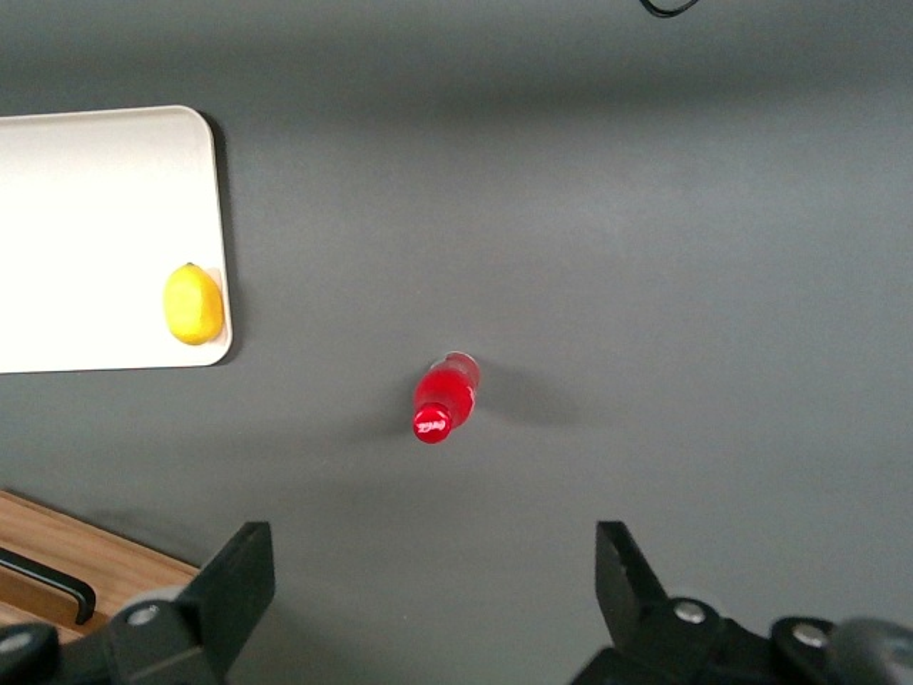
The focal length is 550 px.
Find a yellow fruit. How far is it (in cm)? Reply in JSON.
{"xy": [194, 314], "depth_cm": 54.9}
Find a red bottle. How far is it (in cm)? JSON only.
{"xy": [445, 393], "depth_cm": 43.8}
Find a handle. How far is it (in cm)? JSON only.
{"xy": [83, 595], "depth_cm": 50.0}
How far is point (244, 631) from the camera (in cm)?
12.2
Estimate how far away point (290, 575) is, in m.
0.629
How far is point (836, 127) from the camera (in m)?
0.532
